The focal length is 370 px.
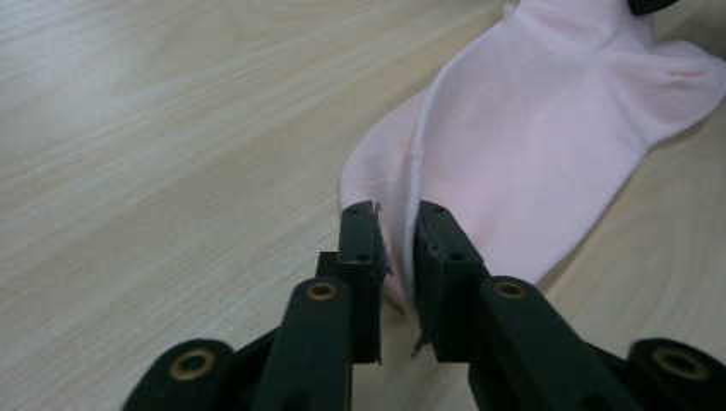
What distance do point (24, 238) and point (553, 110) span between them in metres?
0.20

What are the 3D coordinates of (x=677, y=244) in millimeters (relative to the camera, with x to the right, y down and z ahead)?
(119, 15, 140)

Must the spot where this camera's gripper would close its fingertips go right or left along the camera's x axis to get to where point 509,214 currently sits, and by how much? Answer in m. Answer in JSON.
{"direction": "right", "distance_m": 0.038}

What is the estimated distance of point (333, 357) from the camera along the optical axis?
53 mm

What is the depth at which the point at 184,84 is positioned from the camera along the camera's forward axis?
0.15 metres

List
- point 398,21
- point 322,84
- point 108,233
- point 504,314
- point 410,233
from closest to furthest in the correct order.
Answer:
point 504,314
point 410,233
point 108,233
point 322,84
point 398,21

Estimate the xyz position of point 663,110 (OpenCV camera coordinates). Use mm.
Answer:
(140, -44, 171)

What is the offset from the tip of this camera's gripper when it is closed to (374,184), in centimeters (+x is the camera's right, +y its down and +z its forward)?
(-0.6, -1.5, 1.0)

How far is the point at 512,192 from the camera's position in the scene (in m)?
0.13

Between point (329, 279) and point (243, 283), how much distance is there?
0.06m

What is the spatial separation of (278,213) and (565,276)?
3.94 inches

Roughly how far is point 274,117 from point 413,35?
8.5 centimetres

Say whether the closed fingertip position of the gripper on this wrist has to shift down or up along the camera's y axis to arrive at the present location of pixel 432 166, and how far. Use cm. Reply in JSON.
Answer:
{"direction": "up", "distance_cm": 2.1}

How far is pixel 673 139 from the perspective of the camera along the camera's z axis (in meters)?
0.17

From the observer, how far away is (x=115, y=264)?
0.11 metres

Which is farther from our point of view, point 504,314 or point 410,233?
point 410,233

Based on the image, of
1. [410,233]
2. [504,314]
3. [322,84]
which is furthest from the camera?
[322,84]

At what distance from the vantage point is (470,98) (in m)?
0.15

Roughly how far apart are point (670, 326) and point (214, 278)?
150 millimetres

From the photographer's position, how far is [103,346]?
0.10 meters

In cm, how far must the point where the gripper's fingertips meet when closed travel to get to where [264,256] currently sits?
4.3

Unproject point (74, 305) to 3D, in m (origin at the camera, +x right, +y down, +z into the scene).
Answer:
(-0.084, 0.029, 0.107)

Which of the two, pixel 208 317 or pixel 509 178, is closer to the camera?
pixel 208 317

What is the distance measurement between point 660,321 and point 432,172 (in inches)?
3.57

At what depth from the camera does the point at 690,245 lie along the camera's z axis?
0.461 ft

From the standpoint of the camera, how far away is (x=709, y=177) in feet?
0.52

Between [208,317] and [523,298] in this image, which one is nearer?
[523,298]
